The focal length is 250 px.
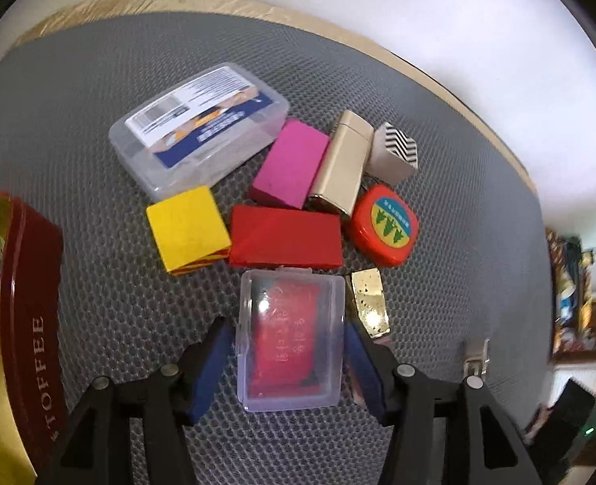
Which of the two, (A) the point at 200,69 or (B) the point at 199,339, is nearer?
(B) the point at 199,339

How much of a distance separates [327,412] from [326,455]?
0.037 metres

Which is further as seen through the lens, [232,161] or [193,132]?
[232,161]

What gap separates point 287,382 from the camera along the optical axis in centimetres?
9.8

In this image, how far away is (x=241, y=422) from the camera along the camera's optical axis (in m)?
0.112

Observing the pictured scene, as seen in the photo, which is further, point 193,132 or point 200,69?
point 200,69

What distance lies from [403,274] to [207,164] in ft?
0.491

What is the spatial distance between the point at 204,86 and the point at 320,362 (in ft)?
0.524

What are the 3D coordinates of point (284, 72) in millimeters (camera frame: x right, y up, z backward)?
(-10, 151, -181)

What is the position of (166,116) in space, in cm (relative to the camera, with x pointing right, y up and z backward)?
(-6.8, 6.8, -10.4)

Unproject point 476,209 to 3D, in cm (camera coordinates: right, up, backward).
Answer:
(20.7, 4.0, -22.9)

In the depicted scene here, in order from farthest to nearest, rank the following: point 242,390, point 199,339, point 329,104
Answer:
point 329,104 → point 199,339 → point 242,390

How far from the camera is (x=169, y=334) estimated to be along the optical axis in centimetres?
11.2

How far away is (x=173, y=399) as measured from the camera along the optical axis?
5.8cm

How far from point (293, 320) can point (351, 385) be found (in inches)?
2.92

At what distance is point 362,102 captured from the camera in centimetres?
20.0

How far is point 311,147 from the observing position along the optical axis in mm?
149

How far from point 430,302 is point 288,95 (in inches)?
7.91

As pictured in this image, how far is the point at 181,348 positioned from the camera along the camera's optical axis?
0.370ft

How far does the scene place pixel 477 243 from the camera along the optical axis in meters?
0.216

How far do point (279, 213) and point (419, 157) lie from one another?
16.4 centimetres

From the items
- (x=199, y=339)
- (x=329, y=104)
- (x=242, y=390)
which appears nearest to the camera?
(x=242, y=390)

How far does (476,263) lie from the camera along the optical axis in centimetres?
20.8
